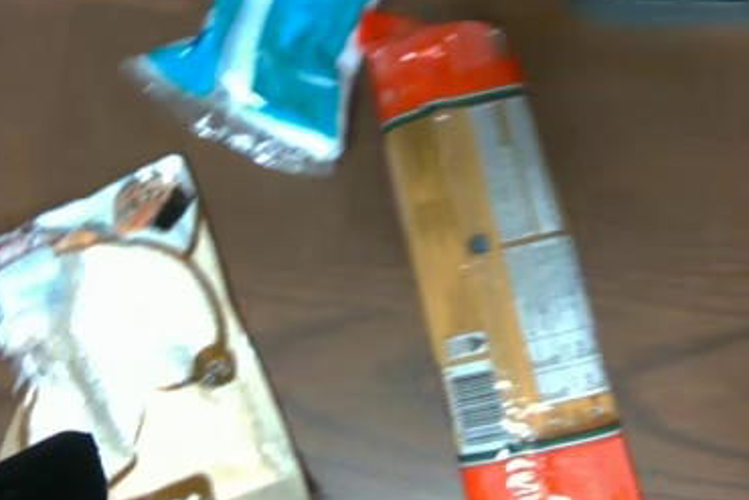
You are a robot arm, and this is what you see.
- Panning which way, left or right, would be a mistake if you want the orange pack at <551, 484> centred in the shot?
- left
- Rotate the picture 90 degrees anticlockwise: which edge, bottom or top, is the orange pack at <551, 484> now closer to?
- top
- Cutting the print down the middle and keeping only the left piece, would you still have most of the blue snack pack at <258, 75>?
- yes
